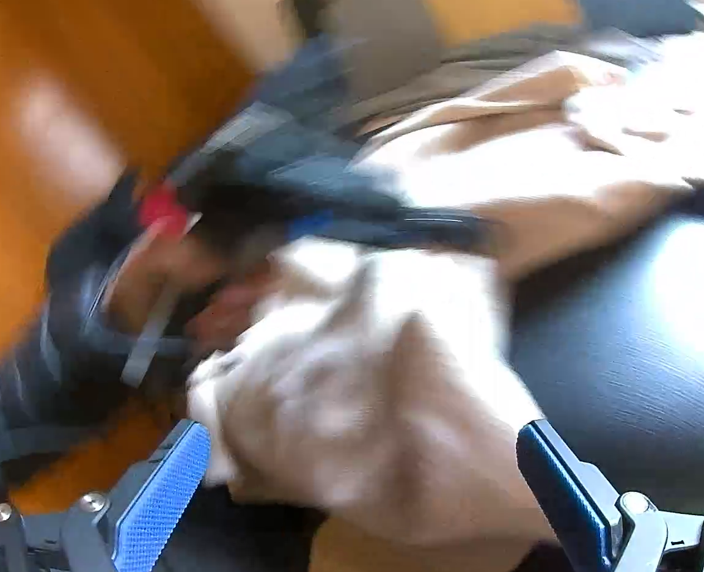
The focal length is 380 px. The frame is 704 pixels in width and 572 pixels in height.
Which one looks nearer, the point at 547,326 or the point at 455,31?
the point at 547,326

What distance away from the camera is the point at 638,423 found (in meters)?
0.127

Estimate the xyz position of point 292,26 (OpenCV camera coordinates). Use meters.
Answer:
(-0.257, -1.104, 1.303)

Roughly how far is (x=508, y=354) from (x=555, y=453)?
0.411 feet

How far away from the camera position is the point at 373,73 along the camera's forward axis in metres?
1.135

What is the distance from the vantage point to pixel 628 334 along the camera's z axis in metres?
0.160

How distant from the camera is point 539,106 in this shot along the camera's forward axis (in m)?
0.330

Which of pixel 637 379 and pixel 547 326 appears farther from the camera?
pixel 547 326

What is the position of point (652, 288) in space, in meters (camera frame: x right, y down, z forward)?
(0.175, -0.002, 0.168)

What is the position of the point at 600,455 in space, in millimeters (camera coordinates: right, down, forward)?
(112, 75, 129)

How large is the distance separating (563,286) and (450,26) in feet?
3.406

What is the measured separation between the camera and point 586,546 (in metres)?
0.056

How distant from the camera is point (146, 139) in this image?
123.1cm

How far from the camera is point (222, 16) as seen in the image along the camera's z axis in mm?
1377

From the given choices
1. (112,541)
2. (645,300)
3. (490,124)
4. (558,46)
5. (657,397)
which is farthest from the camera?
(558,46)

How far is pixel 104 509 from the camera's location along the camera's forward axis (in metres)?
0.060

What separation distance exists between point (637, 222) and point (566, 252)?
0.061m

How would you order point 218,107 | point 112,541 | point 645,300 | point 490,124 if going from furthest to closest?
point 218,107 > point 490,124 > point 645,300 > point 112,541

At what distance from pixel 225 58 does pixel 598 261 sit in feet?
5.852

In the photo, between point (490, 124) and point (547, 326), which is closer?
point (547, 326)

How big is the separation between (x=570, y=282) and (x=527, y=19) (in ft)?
3.169

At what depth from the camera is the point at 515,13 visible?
2.495 feet

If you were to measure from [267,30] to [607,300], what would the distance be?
1.733 metres
